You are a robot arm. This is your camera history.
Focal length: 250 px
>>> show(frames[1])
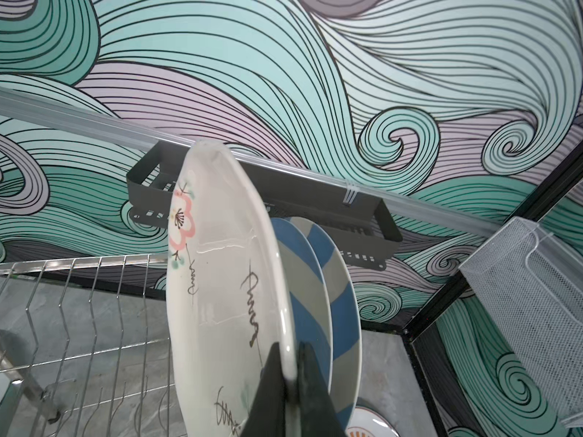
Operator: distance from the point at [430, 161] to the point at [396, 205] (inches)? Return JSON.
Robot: {"value_in": 3.8}
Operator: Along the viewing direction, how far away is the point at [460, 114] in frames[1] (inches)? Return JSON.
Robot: {"value_in": 16.3}
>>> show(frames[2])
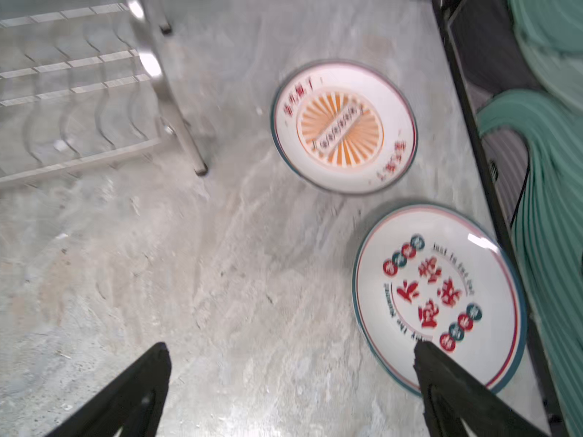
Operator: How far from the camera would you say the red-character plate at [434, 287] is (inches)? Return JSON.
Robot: {"value_in": 11.6}
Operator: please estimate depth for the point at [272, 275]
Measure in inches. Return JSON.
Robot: {"value_in": 11.1}
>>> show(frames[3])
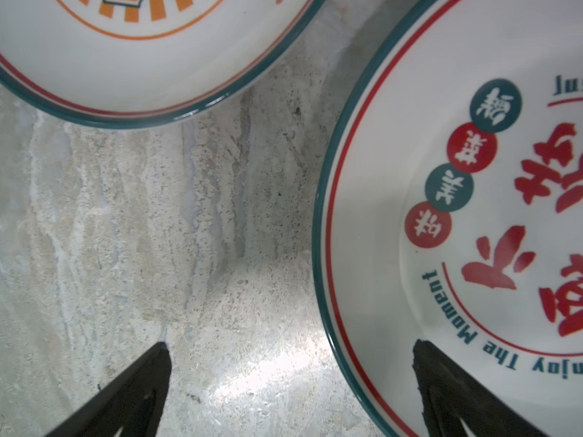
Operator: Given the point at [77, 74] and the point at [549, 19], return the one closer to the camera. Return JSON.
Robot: {"value": "point at [549, 19]"}
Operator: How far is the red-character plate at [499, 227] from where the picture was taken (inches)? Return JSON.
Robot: {"value_in": 4.0}
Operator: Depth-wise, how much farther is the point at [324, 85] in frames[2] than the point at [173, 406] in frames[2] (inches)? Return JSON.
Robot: {"value_in": 4.7}
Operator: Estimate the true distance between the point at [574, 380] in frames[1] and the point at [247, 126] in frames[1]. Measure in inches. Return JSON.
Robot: {"value_in": 23.6}
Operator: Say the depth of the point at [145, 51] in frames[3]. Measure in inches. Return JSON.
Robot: {"value_in": 4.4}
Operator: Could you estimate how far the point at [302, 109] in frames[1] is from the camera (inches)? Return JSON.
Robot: {"value_in": 16.0}
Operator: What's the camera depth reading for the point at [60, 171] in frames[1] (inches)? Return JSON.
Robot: {"value_in": 18.1}
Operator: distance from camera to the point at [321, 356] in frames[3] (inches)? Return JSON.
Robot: {"value_in": 4.8}
